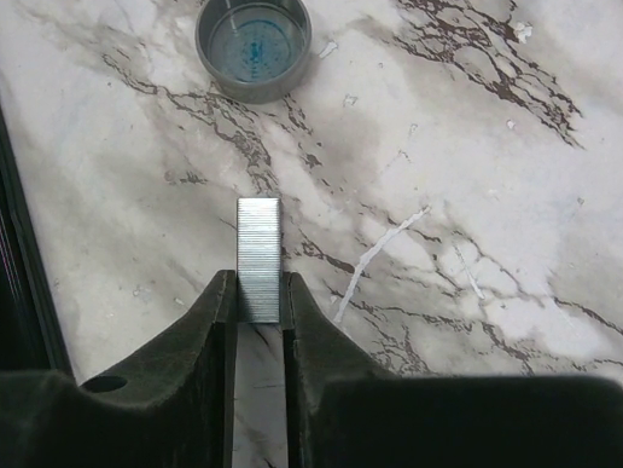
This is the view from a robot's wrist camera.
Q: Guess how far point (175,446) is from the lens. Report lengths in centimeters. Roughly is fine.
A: 6 cm
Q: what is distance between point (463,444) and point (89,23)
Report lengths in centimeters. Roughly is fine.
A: 17 cm
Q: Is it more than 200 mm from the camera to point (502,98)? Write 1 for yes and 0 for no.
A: 0
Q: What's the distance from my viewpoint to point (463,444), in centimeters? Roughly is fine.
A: 3 cm
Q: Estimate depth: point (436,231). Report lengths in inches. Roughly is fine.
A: 6 in
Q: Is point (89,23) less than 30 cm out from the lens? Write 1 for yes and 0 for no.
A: 1
